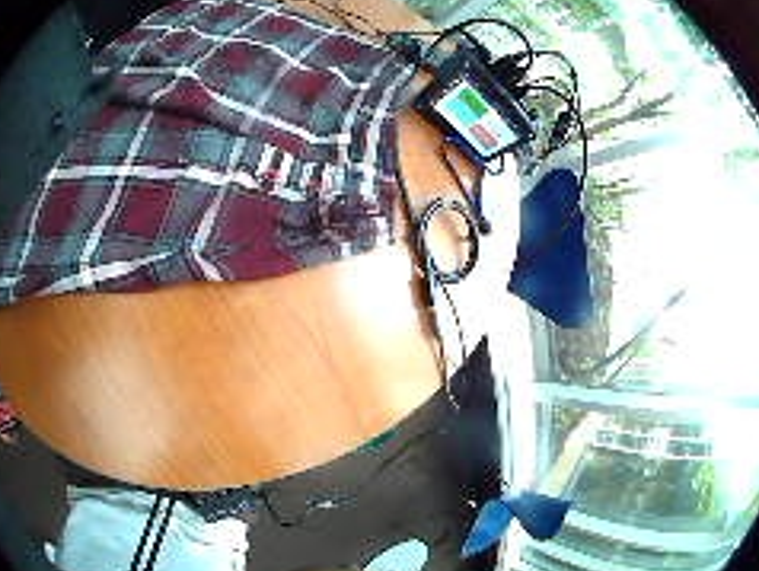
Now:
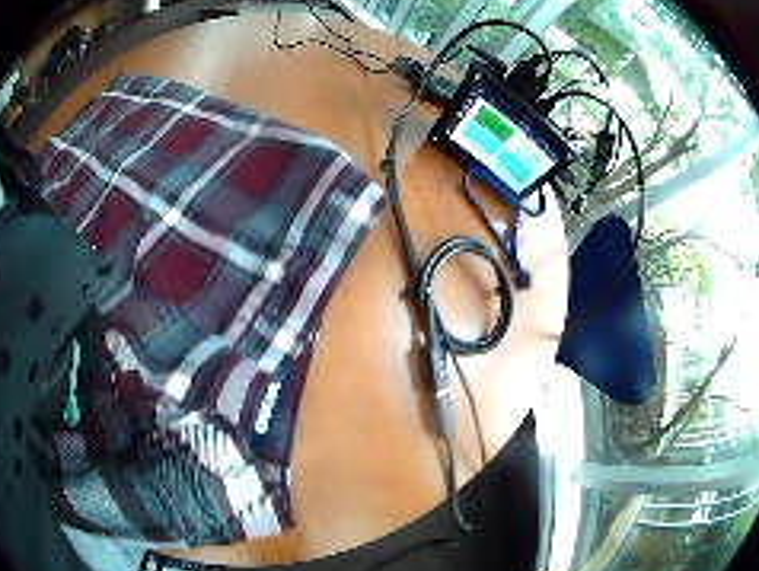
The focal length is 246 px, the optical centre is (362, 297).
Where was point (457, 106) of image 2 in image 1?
[444, 84]
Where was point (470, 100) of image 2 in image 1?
[455, 80]
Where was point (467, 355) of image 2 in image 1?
[447, 282]
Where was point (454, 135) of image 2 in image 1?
[437, 106]
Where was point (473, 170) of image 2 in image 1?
[450, 136]
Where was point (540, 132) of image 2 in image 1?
[509, 113]
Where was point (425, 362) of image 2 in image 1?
[424, 287]
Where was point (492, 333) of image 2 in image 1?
[463, 268]
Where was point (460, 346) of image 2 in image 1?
[443, 276]
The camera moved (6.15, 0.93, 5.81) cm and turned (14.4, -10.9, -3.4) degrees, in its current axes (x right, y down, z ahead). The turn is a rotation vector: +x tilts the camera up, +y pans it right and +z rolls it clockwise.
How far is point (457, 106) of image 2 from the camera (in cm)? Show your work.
Same point in image 1: (444, 84)
Lens distortion: too large to triangulate
Depth ≈ 20.6 cm
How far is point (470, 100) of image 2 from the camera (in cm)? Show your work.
Same point in image 1: (455, 80)
Lens distortion: too large to triangulate
Depth ≈ 19.3 cm
